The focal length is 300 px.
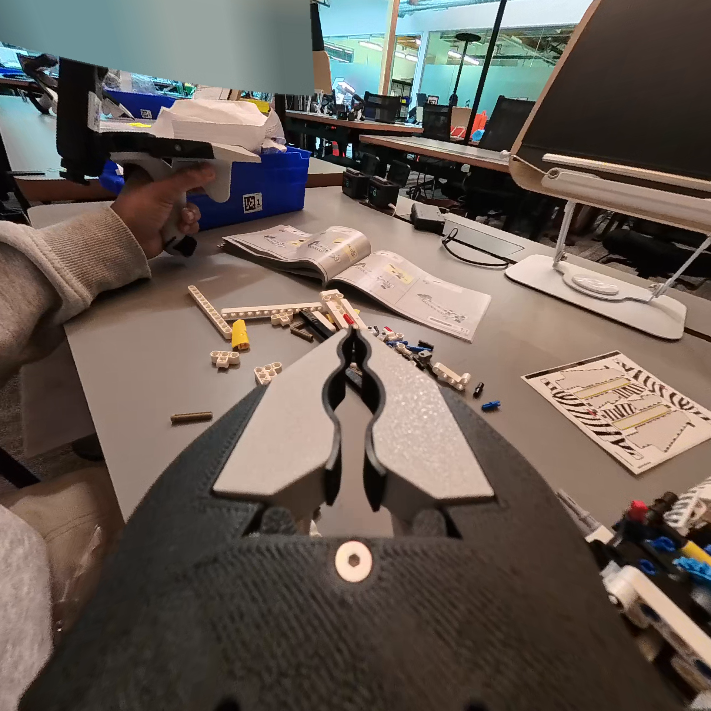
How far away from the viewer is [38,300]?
25.2cm

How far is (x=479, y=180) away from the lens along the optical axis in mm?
1692

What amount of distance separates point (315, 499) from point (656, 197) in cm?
44.4

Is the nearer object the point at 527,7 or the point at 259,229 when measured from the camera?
the point at 259,229

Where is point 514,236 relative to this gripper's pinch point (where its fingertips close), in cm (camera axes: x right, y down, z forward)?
(34.1, -24.1, 48.8)

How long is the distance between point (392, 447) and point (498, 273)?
0.479m

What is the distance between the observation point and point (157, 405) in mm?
215

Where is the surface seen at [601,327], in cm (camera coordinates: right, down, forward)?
(30.5, -3.4, 37.0)

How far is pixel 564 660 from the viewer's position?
0.132 ft

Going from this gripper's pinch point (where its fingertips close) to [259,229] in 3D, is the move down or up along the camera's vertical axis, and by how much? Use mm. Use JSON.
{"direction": "up", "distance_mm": 201}

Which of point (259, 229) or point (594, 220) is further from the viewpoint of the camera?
point (594, 220)

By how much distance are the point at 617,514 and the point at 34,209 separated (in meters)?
0.793

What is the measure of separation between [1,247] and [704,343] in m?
0.731

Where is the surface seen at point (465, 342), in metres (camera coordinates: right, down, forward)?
(0.117, -0.014, 0.317)

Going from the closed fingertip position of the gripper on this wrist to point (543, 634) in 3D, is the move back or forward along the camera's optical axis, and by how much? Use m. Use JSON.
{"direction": "back", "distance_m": 0.110}

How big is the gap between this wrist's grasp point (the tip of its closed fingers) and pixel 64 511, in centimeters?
27.8

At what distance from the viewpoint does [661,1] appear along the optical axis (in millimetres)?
314

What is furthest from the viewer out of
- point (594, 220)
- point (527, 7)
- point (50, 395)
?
point (527, 7)

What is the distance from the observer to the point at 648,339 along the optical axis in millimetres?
361

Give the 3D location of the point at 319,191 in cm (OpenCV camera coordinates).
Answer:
(-9.4, -42.2, 76.7)

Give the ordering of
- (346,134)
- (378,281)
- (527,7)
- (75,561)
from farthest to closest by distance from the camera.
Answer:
(527,7) → (346,134) → (378,281) → (75,561)

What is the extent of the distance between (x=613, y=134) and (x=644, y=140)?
0.100ft

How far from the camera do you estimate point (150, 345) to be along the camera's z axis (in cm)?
26.1

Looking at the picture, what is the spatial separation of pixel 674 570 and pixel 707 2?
1.702ft

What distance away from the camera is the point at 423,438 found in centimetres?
7.7

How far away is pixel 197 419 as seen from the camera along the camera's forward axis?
0.209 m

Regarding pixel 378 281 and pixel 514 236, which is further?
pixel 514 236
